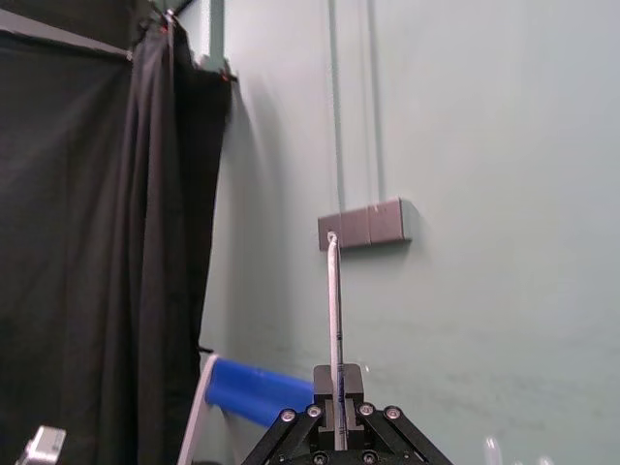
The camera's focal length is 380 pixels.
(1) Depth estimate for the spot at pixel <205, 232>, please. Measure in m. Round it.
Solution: 1.36 metres
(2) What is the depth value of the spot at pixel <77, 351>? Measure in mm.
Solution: 1108 millimetres
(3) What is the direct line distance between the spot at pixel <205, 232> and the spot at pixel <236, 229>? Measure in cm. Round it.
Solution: 11 centimetres
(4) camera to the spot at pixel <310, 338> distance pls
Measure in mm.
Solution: 1055 millimetres
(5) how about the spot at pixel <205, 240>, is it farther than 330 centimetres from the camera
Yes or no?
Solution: no
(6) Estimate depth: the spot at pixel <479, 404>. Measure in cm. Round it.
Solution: 69 centimetres
